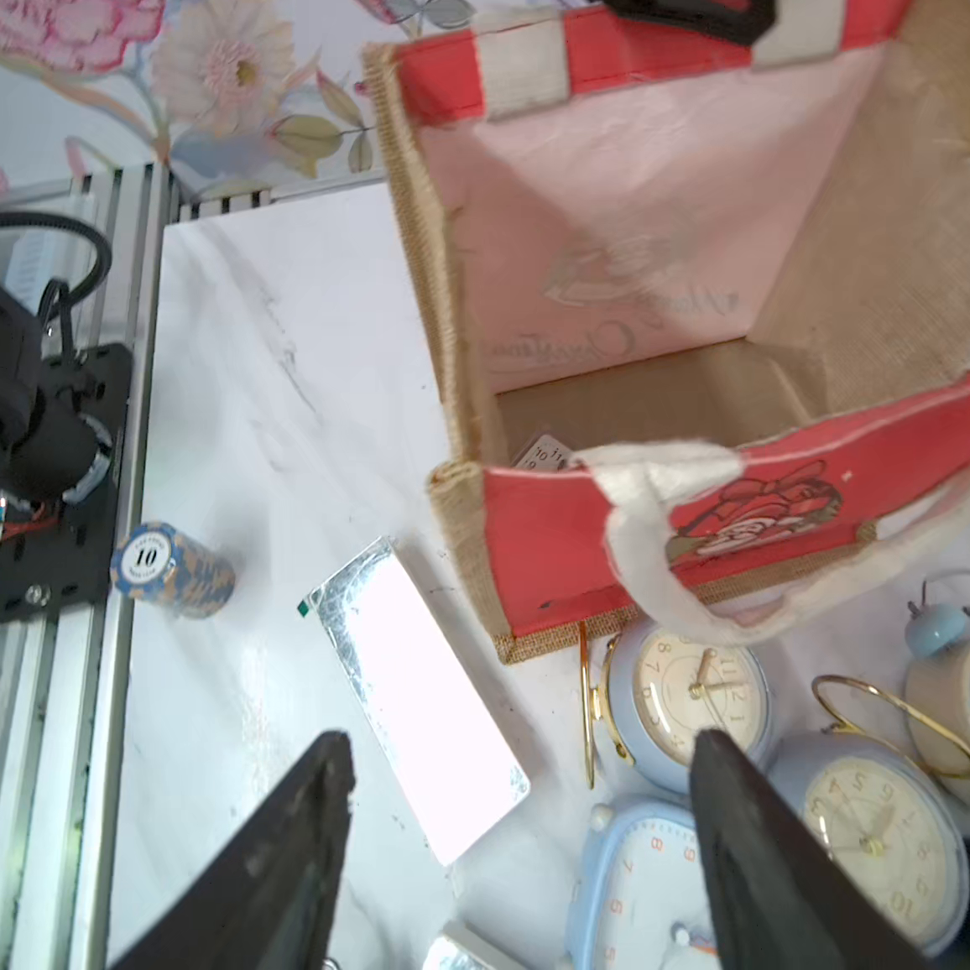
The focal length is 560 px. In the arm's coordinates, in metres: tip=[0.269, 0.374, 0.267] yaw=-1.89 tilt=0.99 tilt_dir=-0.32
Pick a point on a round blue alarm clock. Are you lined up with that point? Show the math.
Round blue alarm clock: pixel (685, 704)
Where the gripper would land, going straight down: (521, 787)
Gap right in the image ≈ 0.083 m
Gap up in the image ≈ 0.035 m
Image right, in the arm's axes = (cos(yaw), sin(yaw)) = (cos(-1.89), sin(-1.89)) = (-0.314, -0.949)
Image up, in the arm's axes = (-sin(yaw), cos(yaw)) = (0.949, -0.314)
Move = gap right · image right + gap up · image up = 0.083 · (-0.314, -0.949) + 0.035 · (0.949, -0.314) = (0.007, -0.090) m
Target = tip + move = (0.269, 0.374) + (0.007, -0.090) = (0.276, 0.284) m
Distance to move = √(0.007² + (-0.090)²) = 0.090 m
Lined up (within 0.02 m)? 0.090 ≥ 0.02, so no
